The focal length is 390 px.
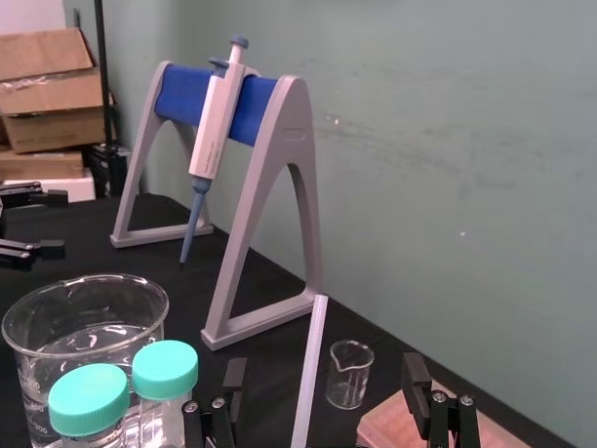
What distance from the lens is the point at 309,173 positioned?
1.334ft

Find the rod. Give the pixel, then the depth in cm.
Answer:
(308, 384), 18.5 cm

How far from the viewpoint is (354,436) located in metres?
0.318

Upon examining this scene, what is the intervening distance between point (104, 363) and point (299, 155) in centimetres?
25.8

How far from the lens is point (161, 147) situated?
5.132 feet

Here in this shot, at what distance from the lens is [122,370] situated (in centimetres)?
19.6

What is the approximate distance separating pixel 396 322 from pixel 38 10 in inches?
101.04

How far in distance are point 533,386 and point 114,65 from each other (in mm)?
1928

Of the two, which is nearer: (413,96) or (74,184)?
(413,96)

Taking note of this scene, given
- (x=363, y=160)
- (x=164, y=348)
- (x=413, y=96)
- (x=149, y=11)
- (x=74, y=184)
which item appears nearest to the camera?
(x=164, y=348)

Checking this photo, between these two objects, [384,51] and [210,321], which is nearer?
[210,321]

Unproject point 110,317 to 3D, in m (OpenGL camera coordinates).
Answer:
(-0.140, -0.070, -0.286)

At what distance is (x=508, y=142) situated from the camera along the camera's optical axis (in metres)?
0.569

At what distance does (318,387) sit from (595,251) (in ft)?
1.390

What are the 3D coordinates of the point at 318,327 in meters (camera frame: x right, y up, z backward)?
(0.010, -0.053, -0.194)

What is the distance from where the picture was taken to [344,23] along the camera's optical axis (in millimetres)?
757

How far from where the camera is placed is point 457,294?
66.8 centimetres

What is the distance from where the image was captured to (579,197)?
51.1cm
